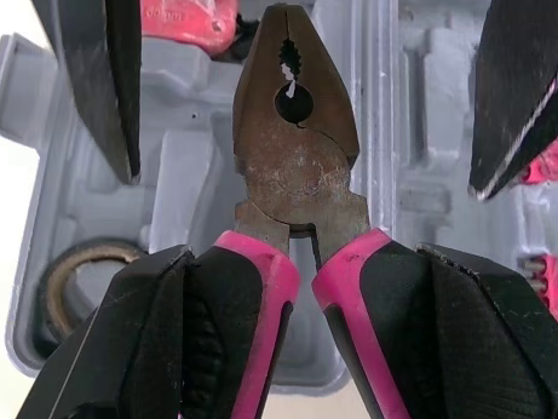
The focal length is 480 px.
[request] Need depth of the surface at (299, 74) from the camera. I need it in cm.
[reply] Estimated at 10.9 centimetres.
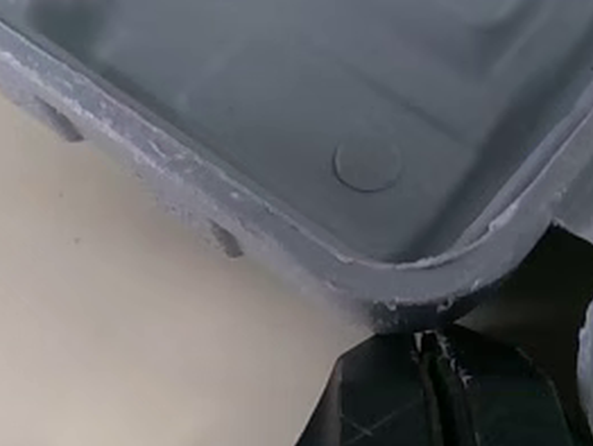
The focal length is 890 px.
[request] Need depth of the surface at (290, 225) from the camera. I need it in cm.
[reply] Estimated at 8.3 centimetres.
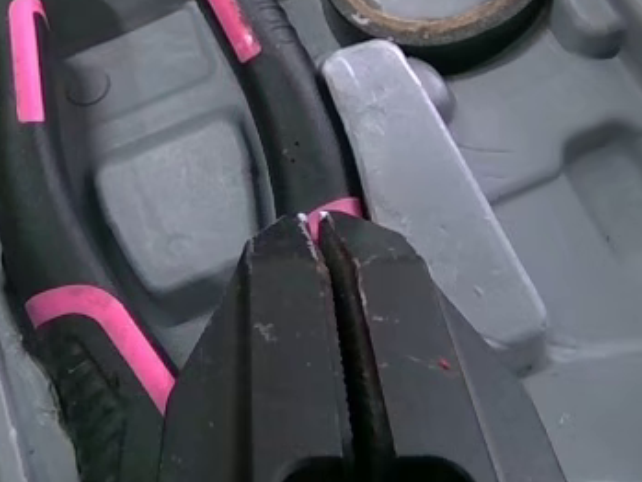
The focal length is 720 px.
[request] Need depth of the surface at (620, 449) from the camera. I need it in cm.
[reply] Estimated at 10.2 centimetres.
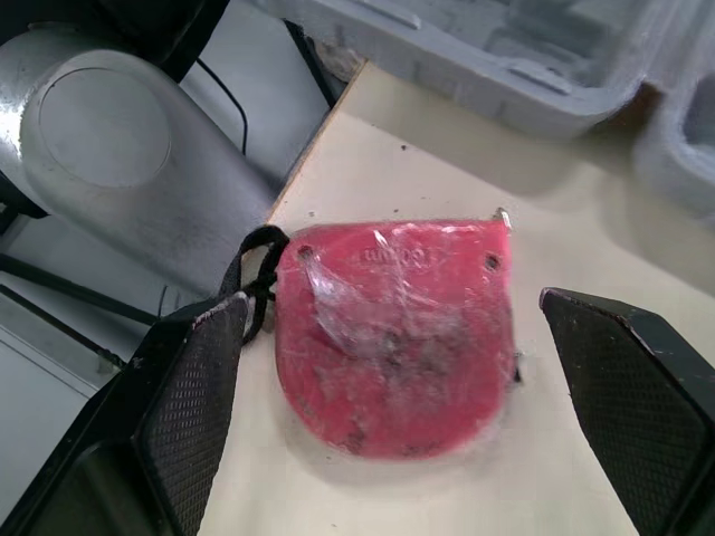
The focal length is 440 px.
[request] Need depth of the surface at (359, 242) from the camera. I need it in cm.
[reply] Estimated at 11.0 centimetres.
